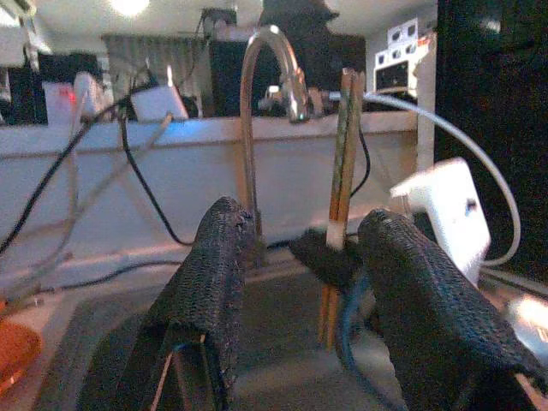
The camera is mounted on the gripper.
**Question:** Measure how far the point at (26, 293) and the point at (408, 257) are from each other. (in cm) Digits only.
**Answer:** 54.4

**Question:** Estimate the real-world distance between the point at (75, 297) and the point at (454, 319). (in cm) Digits only.
**Answer:** 51.1

**Question:** Okay, the point at (26, 293) versus the point at (56, 339): which one's closer to the camera?
**Answer:** point at (56, 339)

